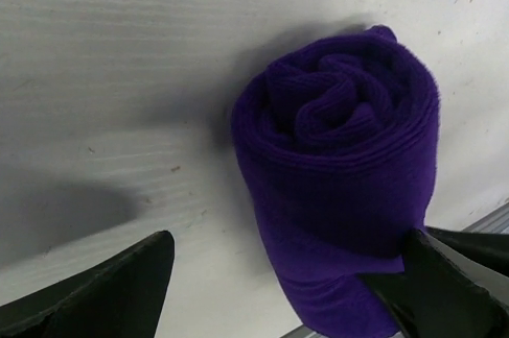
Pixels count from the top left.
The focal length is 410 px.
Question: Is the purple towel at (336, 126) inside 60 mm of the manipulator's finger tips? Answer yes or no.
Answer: Yes.

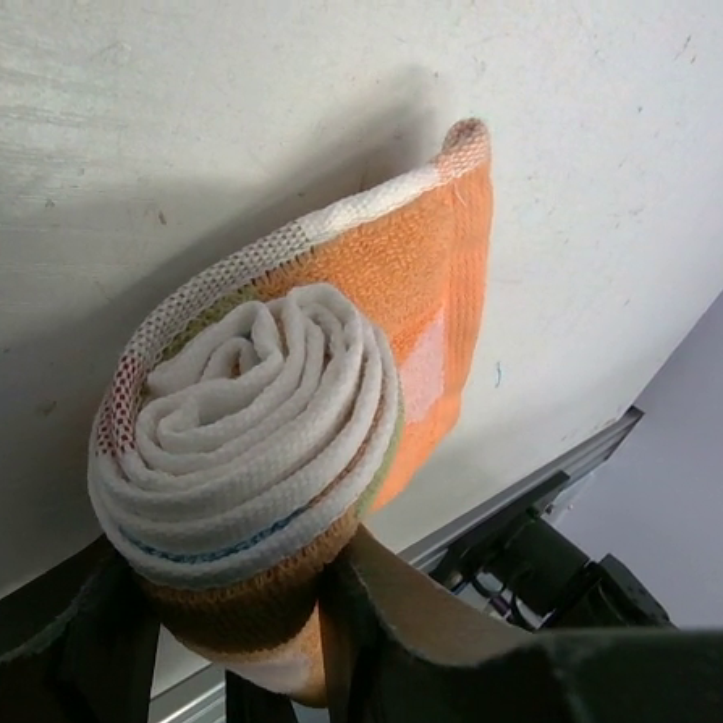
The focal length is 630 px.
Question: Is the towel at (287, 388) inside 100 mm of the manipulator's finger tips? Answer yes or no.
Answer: Yes.

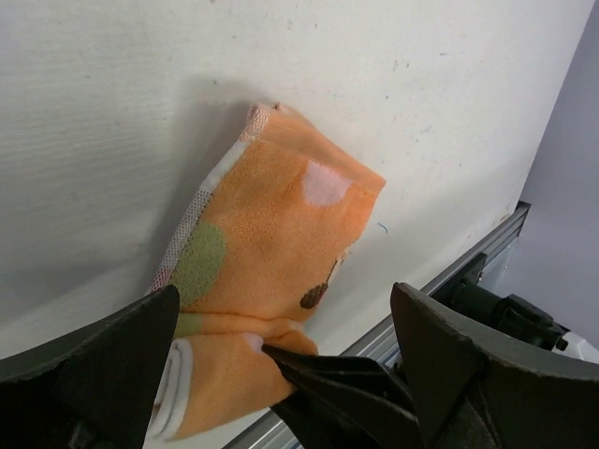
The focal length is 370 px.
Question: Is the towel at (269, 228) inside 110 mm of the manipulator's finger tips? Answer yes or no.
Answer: Yes.

